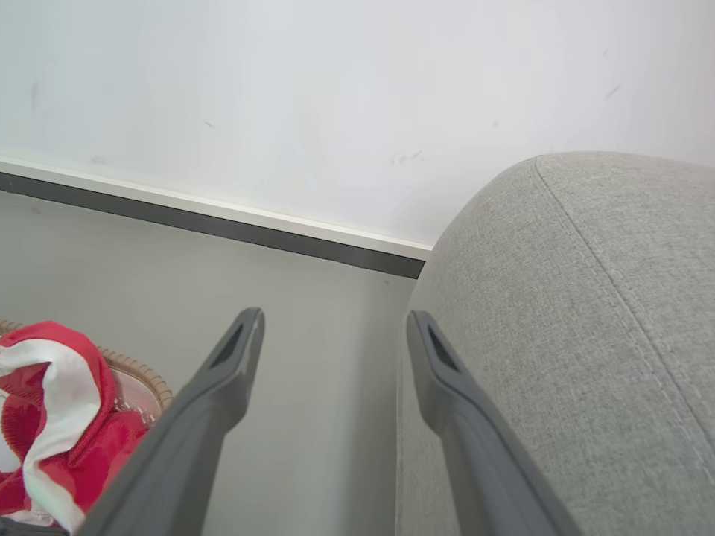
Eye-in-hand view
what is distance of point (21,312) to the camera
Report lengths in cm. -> 43.4 centimeters
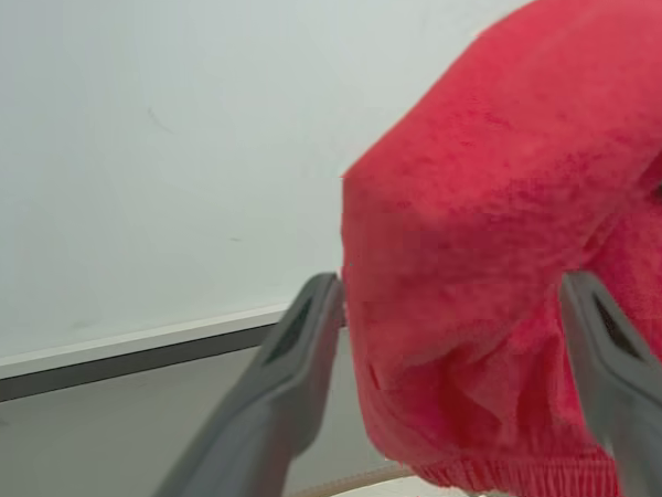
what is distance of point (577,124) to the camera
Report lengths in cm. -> 10.4 centimeters
